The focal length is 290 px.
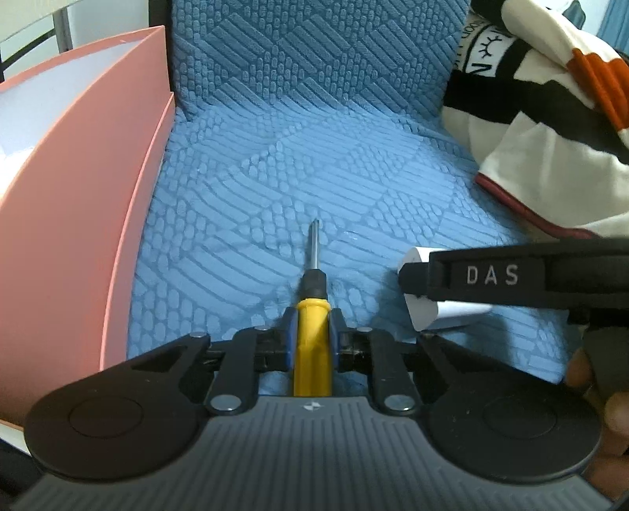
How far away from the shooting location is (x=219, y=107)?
1.030ft

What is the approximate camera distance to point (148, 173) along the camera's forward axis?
0.693ft

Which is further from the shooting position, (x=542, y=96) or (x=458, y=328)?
(x=542, y=96)

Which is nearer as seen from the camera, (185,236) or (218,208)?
(185,236)

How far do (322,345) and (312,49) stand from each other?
1.044 feet

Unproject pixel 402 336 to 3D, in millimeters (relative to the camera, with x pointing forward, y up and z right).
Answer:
(175, -57, 56)

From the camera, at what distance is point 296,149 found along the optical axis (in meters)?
0.28

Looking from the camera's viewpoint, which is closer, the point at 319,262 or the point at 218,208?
the point at 319,262

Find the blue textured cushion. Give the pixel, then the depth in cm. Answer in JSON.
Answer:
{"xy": [315, 157], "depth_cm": 28.0}

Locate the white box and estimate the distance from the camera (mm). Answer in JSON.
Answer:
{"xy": [423, 315], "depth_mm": 165}

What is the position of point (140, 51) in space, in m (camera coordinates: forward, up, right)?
(0.165, 0.152, -0.136)

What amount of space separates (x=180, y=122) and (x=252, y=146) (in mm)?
101

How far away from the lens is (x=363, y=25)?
27.2 cm

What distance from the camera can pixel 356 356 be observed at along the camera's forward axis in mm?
100

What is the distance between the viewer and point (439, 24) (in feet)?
0.88

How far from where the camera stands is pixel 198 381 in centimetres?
7.7

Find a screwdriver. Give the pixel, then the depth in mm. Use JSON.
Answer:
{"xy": [313, 285], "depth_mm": 161}

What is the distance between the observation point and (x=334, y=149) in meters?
0.29

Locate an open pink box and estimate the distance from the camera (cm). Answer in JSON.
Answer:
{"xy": [79, 216], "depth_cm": 10.7}

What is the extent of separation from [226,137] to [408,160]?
0.642 feet

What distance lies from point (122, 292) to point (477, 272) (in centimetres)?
18.0
